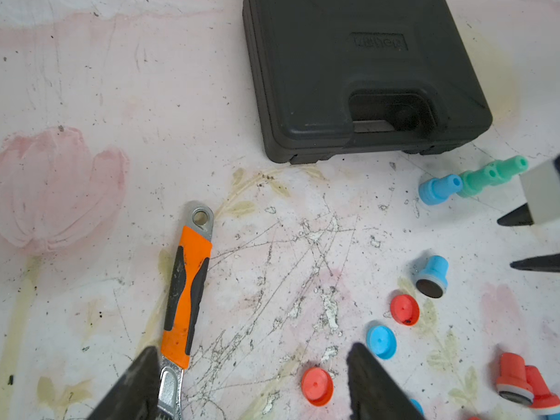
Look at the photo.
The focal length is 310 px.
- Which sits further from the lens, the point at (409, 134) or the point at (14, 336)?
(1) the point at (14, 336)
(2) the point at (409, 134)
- (2)
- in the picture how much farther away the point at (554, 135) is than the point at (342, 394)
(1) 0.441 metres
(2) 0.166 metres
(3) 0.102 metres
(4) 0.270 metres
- (2)
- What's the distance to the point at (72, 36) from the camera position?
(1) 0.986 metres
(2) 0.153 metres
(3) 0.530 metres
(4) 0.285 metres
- (4)
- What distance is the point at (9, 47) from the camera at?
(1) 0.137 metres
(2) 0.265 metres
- (2)
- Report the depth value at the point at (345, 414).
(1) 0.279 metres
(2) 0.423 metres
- (1)
